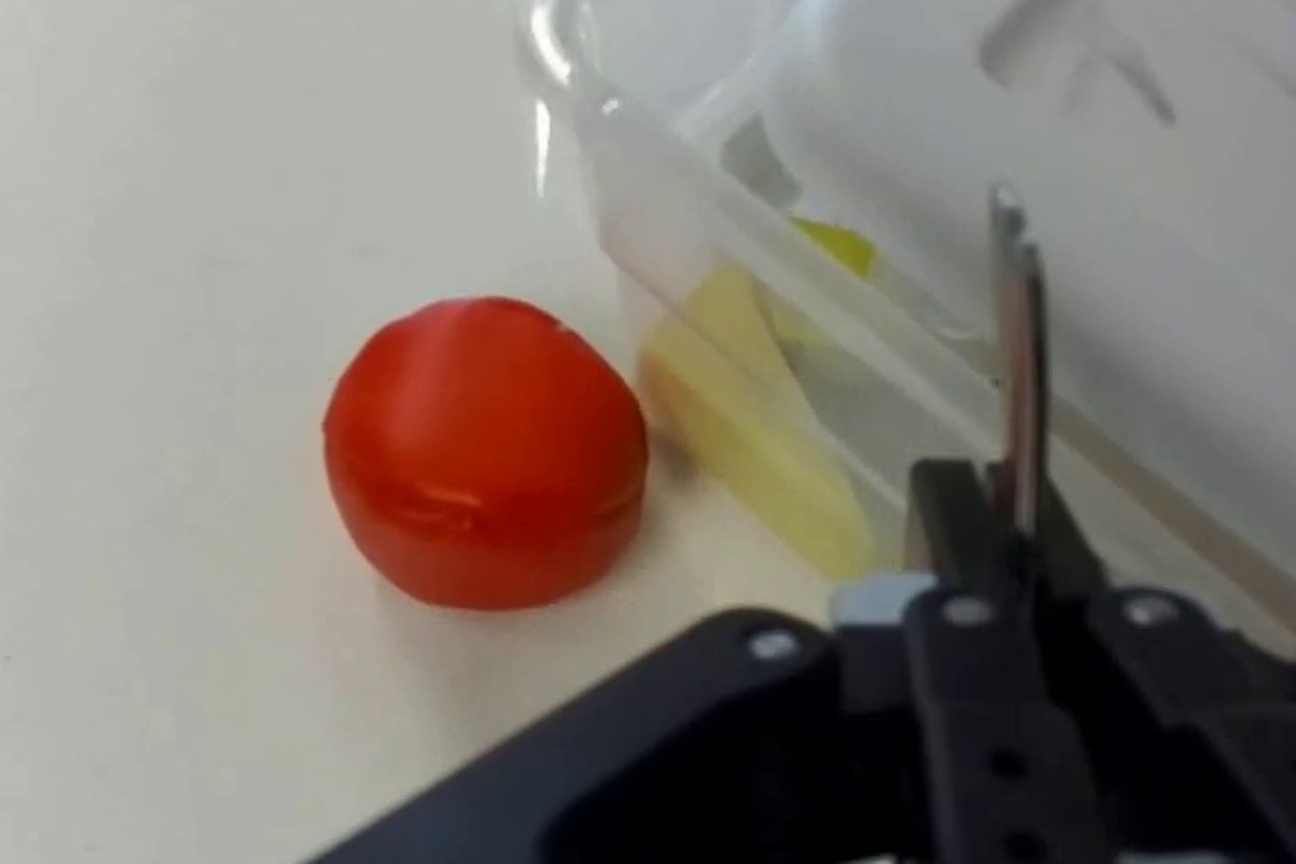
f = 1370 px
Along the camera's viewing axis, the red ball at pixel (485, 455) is 0.233m out.
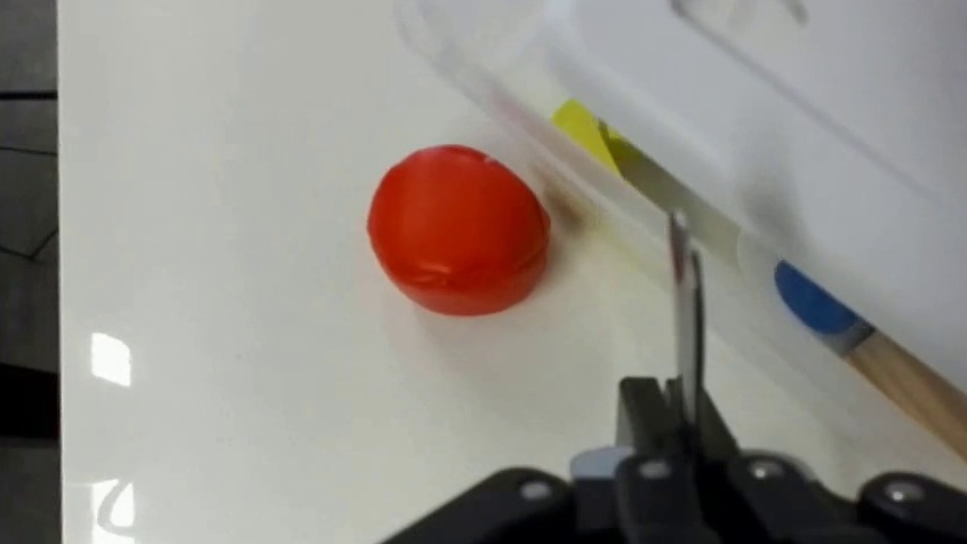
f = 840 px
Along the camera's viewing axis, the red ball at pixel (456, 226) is 0.258m out.
